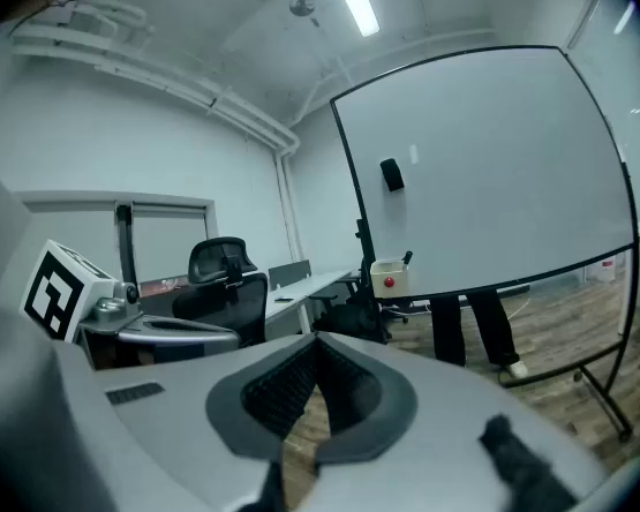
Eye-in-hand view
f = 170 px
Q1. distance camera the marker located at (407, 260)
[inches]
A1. The camera is 18.3 inches from the marker located at (407, 260).

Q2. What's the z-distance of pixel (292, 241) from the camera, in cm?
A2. Roughly 250.8 centimeters.

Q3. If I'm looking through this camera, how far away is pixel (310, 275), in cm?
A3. Somewhere near 257.9 centimeters.

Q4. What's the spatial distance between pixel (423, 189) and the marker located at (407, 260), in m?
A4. 0.255 meters or so.

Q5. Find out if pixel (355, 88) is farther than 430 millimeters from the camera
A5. yes

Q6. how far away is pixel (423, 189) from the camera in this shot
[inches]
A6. Depth: 20.1 inches.

